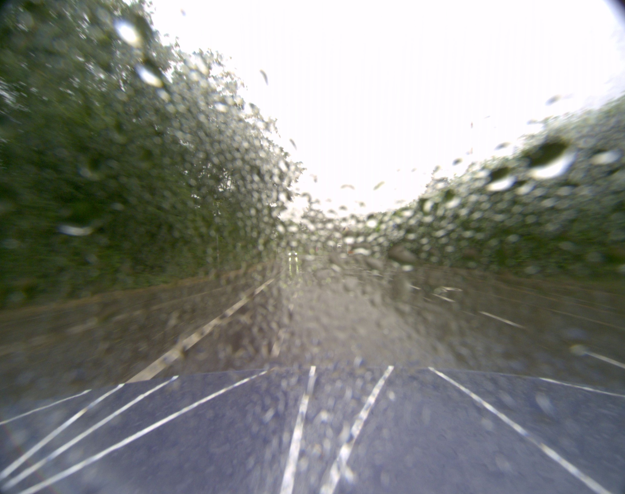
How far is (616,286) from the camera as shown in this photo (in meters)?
5.67

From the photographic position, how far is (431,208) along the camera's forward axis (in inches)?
564

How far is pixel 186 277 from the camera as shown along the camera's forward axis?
10.7m

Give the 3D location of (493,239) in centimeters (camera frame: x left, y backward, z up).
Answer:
(-752, -950, 32)

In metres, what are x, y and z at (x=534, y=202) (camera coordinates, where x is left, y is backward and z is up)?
(-7.29, -7.53, 1.47)

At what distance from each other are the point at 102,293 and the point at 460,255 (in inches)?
593

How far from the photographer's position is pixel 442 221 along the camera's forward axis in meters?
13.2

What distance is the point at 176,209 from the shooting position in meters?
9.65

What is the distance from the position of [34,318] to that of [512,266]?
570 inches

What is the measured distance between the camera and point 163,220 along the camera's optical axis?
8.69 metres

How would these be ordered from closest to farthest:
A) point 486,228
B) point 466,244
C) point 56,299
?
point 56,299
point 486,228
point 466,244

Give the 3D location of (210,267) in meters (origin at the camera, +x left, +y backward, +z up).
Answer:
(5.37, -12.13, -1.10)

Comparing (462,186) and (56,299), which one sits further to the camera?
(462,186)

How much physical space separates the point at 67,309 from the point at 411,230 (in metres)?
17.9

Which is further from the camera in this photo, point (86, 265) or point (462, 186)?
point (462, 186)

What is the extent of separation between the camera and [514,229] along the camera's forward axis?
837 cm

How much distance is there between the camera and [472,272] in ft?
36.5

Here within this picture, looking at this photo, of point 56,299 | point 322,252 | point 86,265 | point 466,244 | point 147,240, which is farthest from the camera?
point 322,252

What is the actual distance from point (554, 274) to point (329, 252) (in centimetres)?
4847

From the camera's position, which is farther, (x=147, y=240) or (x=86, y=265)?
(x=147, y=240)

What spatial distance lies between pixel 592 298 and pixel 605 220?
2000 mm

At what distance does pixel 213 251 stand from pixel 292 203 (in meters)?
7.49

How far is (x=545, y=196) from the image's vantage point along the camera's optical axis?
728 cm
